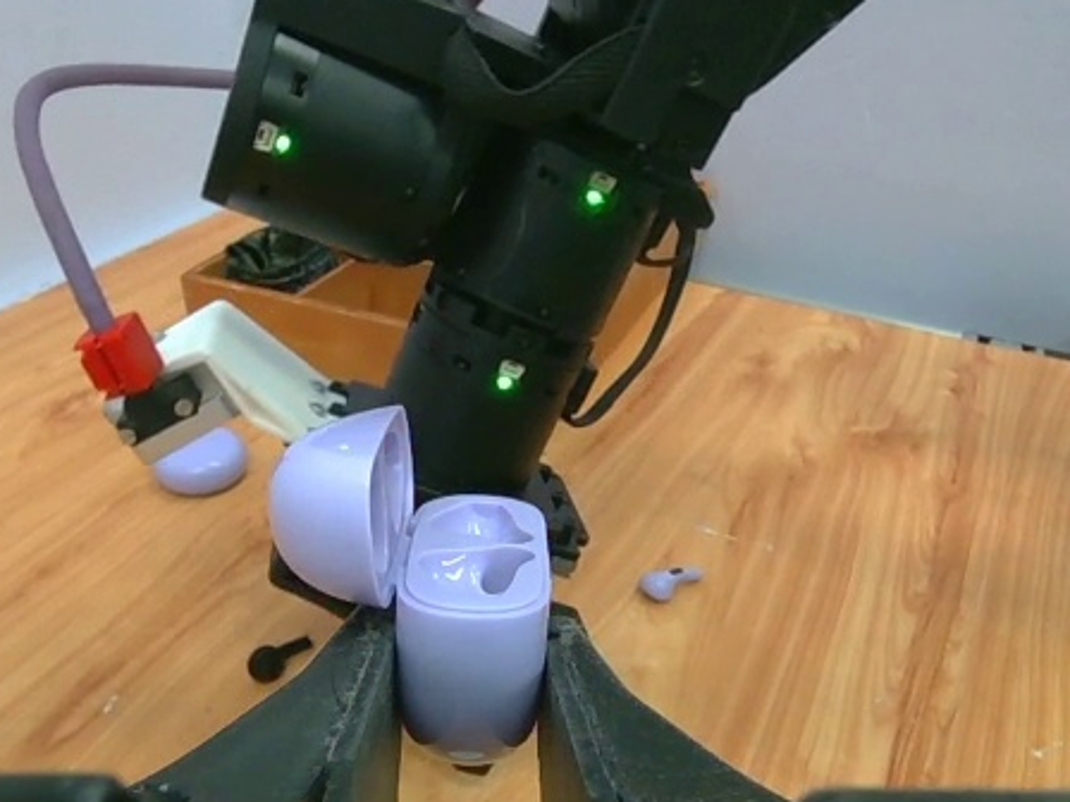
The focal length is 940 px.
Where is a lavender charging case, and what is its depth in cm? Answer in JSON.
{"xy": [464, 562], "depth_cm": 12.6}
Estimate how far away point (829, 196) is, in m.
0.726
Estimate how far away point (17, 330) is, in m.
0.648
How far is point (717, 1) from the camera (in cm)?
21.4
